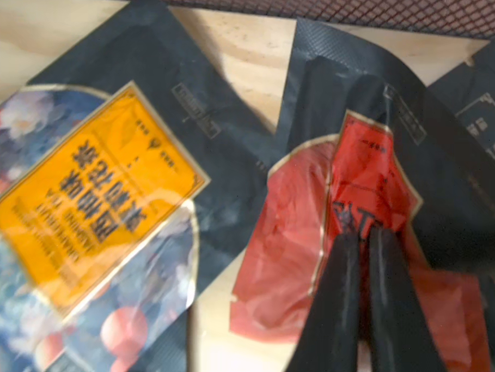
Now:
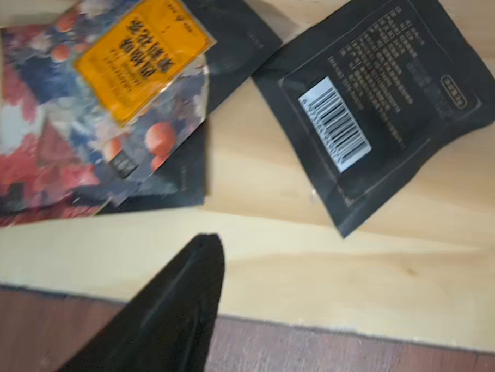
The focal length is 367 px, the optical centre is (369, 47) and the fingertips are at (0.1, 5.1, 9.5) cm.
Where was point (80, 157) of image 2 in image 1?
out of view
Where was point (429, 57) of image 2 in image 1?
out of view
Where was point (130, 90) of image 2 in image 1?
[78, 259]
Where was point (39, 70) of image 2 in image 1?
out of view
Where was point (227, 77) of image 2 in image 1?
[227, 234]
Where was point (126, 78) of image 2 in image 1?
[71, 238]
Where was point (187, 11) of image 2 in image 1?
[166, 130]
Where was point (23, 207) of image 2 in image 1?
out of view
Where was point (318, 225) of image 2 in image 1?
out of view
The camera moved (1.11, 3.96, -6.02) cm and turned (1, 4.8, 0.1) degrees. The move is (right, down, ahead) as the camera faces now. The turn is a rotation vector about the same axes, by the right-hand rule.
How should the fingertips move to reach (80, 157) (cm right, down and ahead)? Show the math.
Same point in image 1: out of view, so can't triangulate
Depth ≈ 15.2 cm
Right of the camera ≈ -12.0 cm
Down from the camera ≈ 4.2 cm
From the fingertips = (right, down, depth) − fingertips = (-12.0, 4.2, 15.2) − (0.1, 5.1, 9.5) = (-12.1, -0.9, 5.7) cm
Would the fingertips close on that exact spot? no
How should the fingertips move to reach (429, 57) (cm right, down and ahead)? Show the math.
Same point in image 1: out of view, so can't triangulate
Depth ≈ 16.5 cm
Right of the camera = (x − centre x) × depth ÷ focal length = (429 − 369) × 16.5 ÷ 367 = 2.7 cm
Down from the camera = (y − centre y) × depth ÷ focal length = (57 − 47) × 16.5 ÷ 367 = 0.4 cm
From the fingertips = (right, down, depth) − fingertips = (2.7, 0.4, 16.5) − (0.1, 5.1, 9.5) = (2.6, -4.7, 7.0) cm
Would the fingertips close on that exact spot? no
